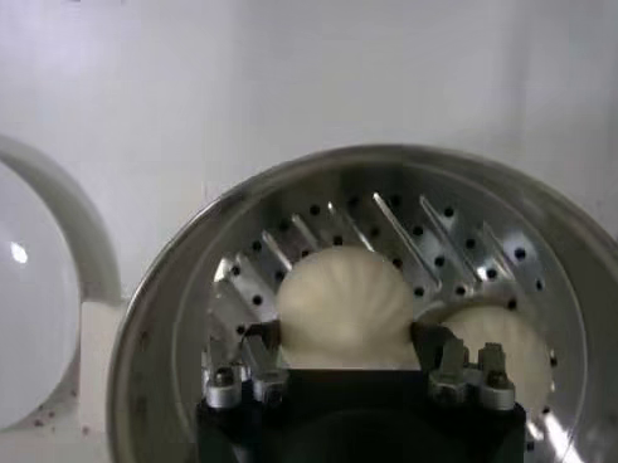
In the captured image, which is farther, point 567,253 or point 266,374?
point 567,253

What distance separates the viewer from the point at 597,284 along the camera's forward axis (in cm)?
22.8

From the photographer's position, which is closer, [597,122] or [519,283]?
[519,283]

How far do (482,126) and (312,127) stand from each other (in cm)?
16.4

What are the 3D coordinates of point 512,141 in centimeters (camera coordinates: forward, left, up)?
(38.9, -19.7, 8.7)

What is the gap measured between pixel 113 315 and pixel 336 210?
0.147 m

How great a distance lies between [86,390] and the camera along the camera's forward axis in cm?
24.4

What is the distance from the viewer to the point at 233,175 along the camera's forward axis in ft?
1.369

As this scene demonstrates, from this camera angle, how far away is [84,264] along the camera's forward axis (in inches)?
17.52

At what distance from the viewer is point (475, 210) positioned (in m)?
0.261

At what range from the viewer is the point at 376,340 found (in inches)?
8.58

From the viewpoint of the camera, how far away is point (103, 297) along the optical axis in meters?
0.447

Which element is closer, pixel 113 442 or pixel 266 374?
pixel 266 374

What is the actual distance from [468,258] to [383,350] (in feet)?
0.308

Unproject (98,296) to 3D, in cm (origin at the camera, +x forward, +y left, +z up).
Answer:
(44.8, 22.4, -6.9)

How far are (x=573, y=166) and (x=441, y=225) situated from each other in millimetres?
216

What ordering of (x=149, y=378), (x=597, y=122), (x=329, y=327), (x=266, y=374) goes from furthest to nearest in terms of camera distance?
(x=597, y=122) → (x=149, y=378) → (x=329, y=327) → (x=266, y=374)

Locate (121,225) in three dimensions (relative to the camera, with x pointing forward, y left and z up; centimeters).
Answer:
(43.5, 19.4, 0.6)

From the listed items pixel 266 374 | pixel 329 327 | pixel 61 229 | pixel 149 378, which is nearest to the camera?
pixel 266 374

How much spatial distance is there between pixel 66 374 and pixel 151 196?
0.224 m

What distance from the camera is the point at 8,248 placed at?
446 mm

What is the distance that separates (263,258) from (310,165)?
100mm

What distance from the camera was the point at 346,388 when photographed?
0.152 meters
